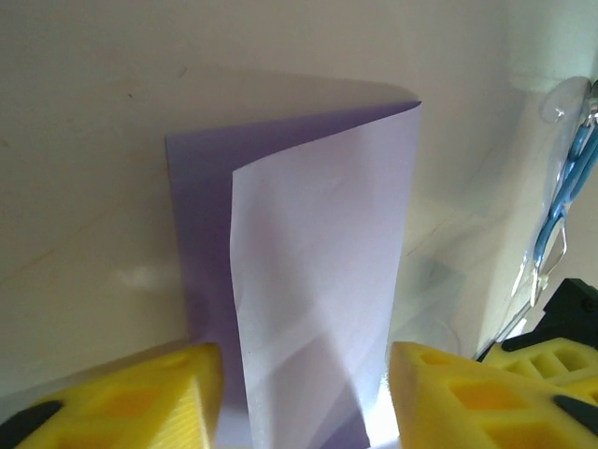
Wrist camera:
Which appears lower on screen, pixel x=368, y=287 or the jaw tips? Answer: the jaw tips
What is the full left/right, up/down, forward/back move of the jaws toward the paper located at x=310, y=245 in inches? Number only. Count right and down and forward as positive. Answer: +0.1, -0.6, +1.3
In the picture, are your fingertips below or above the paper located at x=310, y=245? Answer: below
